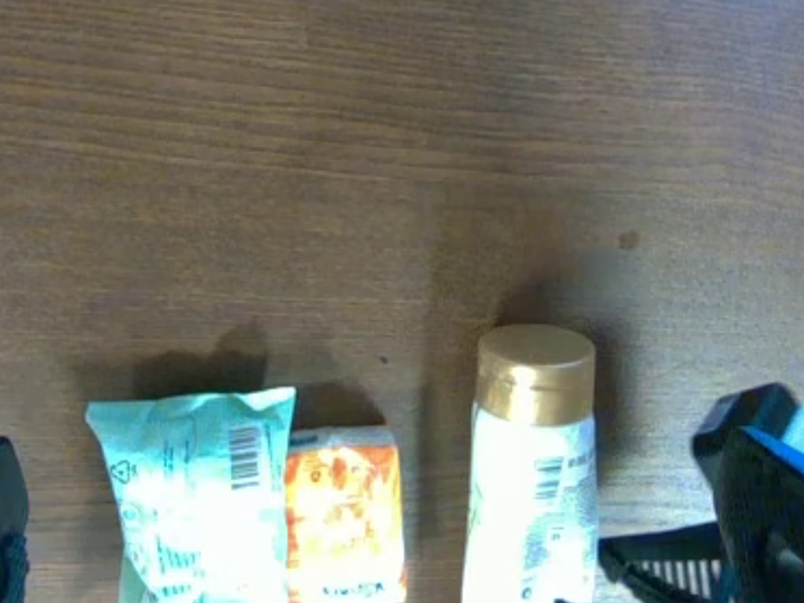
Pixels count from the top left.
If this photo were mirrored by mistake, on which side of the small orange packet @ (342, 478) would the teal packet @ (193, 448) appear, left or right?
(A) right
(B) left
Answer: (A) right
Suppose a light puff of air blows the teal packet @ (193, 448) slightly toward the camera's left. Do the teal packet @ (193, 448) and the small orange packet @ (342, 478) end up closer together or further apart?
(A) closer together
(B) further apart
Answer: (B) further apart
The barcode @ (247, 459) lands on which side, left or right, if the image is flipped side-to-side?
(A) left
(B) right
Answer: (B) right
